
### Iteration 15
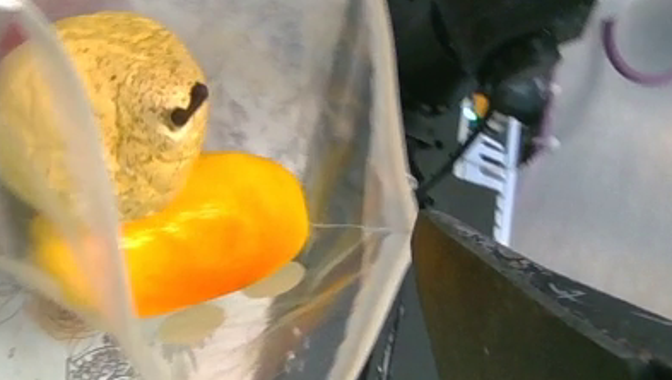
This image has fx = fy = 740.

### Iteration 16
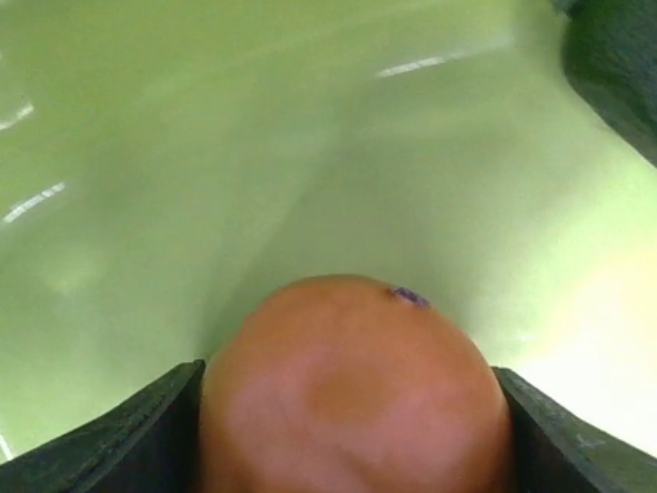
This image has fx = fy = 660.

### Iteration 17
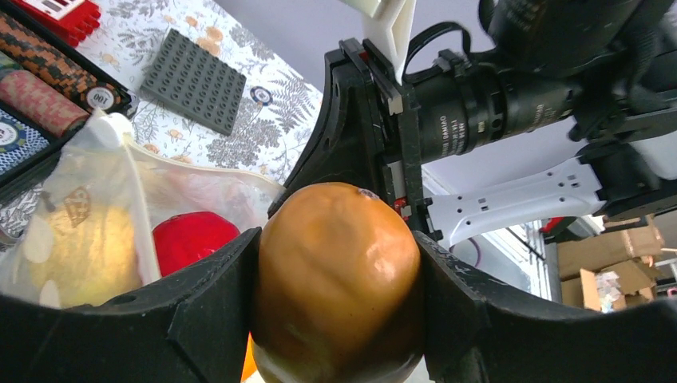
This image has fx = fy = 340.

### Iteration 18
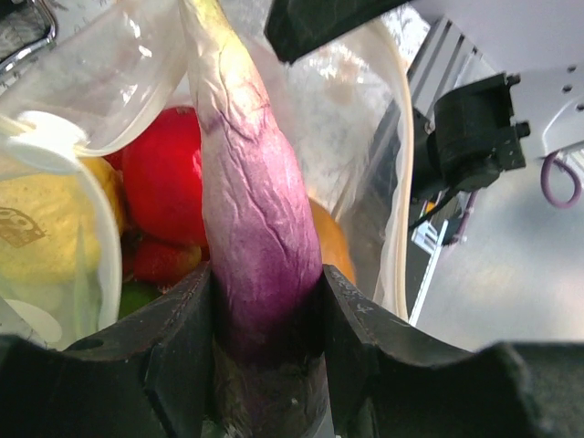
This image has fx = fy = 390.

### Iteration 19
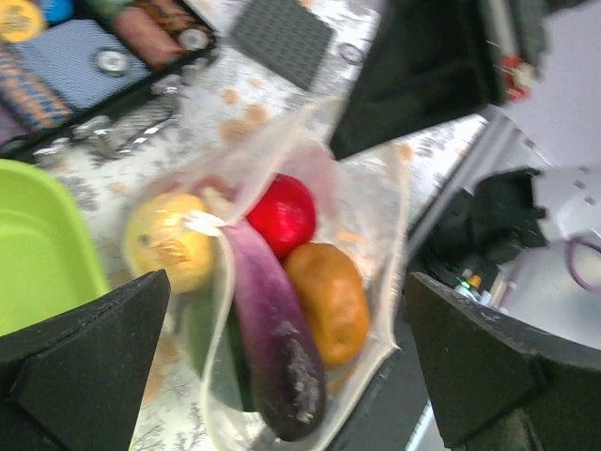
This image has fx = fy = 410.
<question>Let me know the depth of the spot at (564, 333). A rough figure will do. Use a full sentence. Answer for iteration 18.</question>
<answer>Relative to the camera, the spot at (564, 333) sits at a depth of 54 cm.</answer>
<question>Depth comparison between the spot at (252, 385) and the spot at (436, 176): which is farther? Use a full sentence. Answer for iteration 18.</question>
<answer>Between the spot at (252, 385) and the spot at (436, 176), the greater distance from the camera belongs to the spot at (436, 176).</answer>
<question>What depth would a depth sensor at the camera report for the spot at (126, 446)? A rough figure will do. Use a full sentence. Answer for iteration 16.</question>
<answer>Relative to the camera, the spot at (126, 446) sits at a depth of 10 cm.</answer>
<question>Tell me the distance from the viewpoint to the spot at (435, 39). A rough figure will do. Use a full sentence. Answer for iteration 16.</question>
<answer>Measured from the camera, the spot at (435, 39) is 14 cm away.</answer>
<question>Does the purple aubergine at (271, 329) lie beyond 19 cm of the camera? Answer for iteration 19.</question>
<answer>Yes.</answer>
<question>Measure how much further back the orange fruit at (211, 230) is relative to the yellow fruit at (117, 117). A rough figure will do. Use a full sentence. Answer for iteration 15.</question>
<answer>Relative to the yellow fruit at (117, 117), the orange fruit at (211, 230) is further back by 5 cm.</answer>
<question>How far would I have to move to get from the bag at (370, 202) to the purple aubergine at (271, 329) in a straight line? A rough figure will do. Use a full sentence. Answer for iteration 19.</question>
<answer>The vector from the bag at (370, 202) to the purple aubergine at (271, 329) has a length of 32 cm.</answer>
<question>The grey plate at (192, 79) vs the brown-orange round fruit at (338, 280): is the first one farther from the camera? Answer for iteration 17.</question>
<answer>Yes.</answer>
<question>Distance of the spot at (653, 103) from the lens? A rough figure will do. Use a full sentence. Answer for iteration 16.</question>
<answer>In camera coordinates, the spot at (653, 103) has a depth of 11 cm.</answer>
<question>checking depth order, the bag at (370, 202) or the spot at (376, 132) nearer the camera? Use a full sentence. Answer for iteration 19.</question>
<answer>Of the bag at (370, 202) and the spot at (376, 132), the one in front from the camera's view is the spot at (376, 132).</answer>
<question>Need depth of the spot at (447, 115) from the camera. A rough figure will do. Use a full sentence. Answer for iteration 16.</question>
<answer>The depth of the spot at (447, 115) is 15 cm.</answer>
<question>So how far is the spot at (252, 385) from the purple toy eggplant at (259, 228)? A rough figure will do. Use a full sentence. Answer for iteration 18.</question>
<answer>The 3D distance between the spot at (252, 385) and the purple toy eggplant at (259, 228) comes to 5 cm.</answer>
